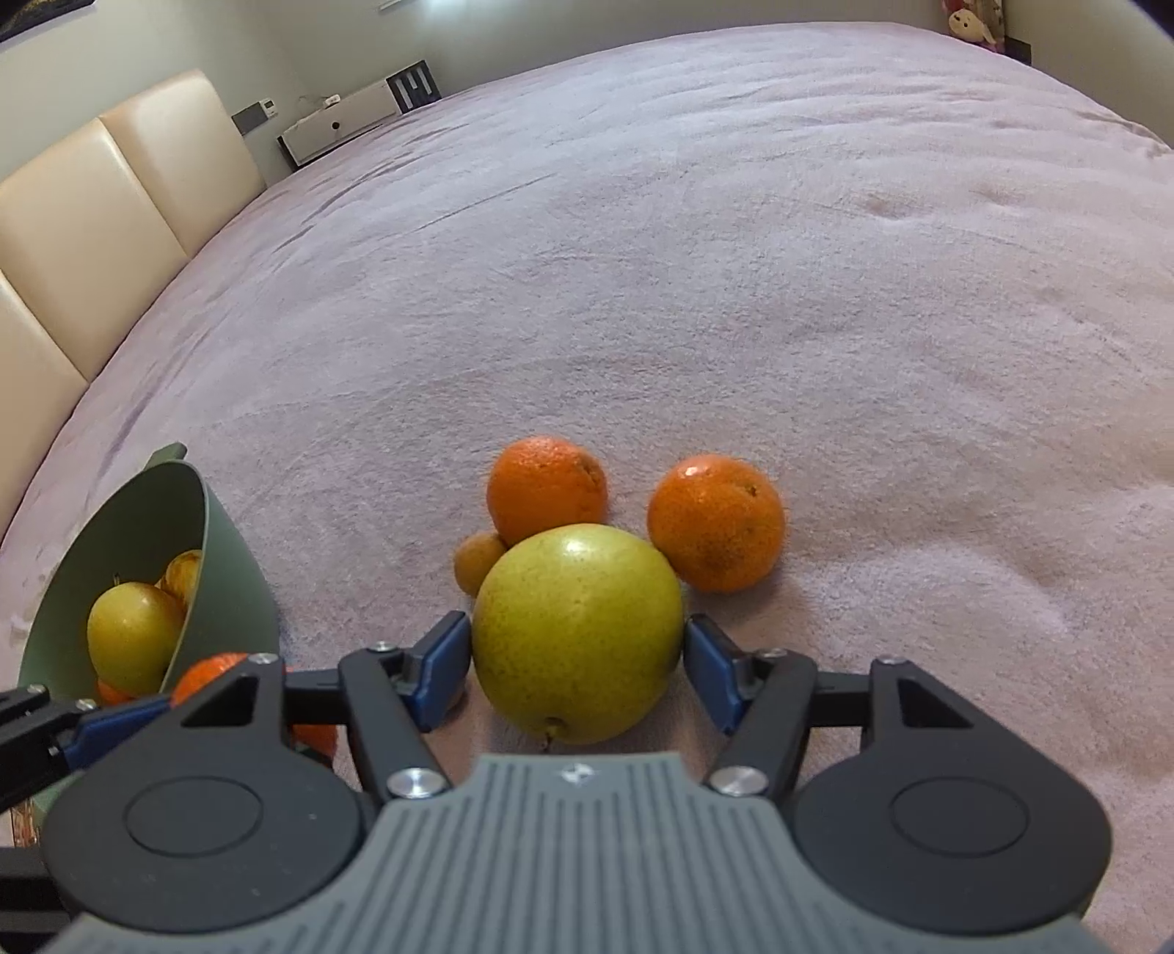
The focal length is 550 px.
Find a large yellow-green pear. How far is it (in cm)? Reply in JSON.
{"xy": [577, 630], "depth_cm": 12.3}
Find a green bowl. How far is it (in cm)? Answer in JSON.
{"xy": [227, 543], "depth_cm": 19.7}
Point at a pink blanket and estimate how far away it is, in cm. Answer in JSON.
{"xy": [734, 257], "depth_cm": 30.0}
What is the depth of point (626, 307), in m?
0.299
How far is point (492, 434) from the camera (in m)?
0.270
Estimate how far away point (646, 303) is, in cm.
29.4
